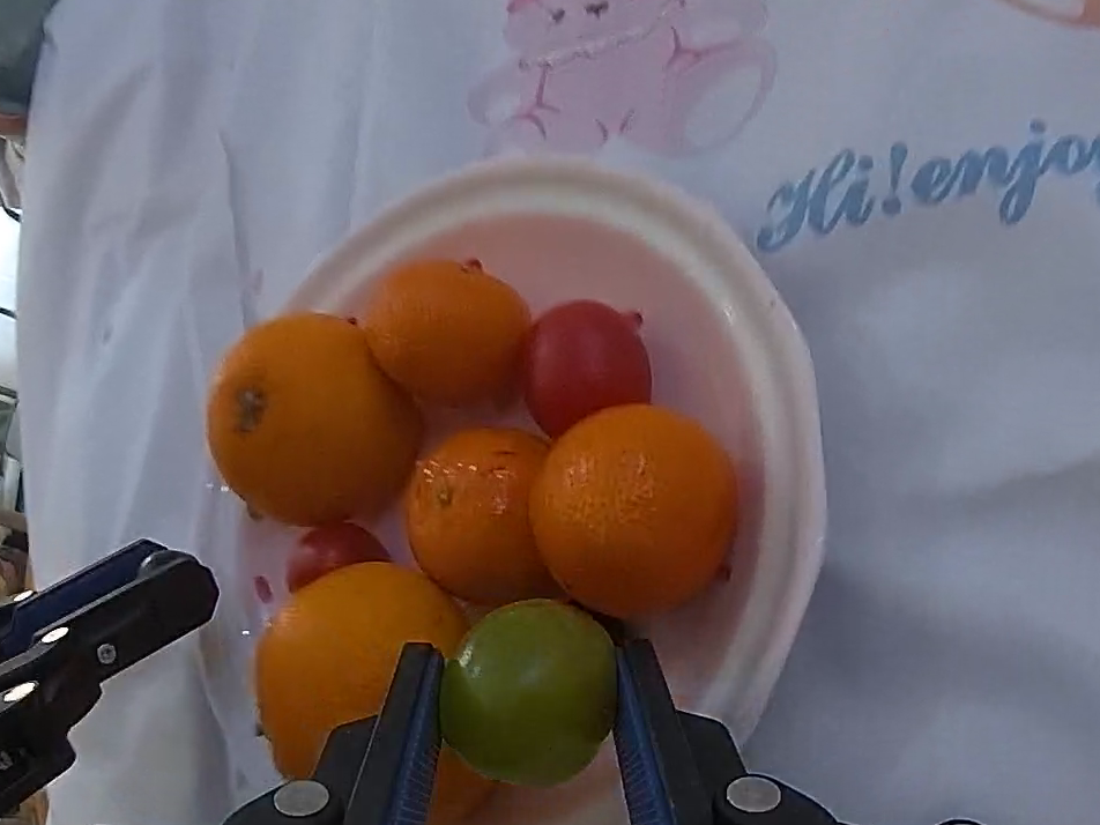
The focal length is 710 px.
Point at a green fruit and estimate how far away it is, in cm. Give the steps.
Pixel: (527, 692)
Edges: (528, 601), (528, 785)
Size in pixels = 785 − 601 = 184 px
True size ≈ 3.1 cm
Distance = focal length × true size ÷ size in pixels = 710 × 3.1 ÷ 184 = 12.0 cm
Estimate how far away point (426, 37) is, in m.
0.250
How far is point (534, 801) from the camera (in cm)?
15.4
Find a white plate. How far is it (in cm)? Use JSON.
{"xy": [565, 228], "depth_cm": 18.4}
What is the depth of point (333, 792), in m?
0.079
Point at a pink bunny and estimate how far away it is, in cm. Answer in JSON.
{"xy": [655, 66], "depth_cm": 19.0}
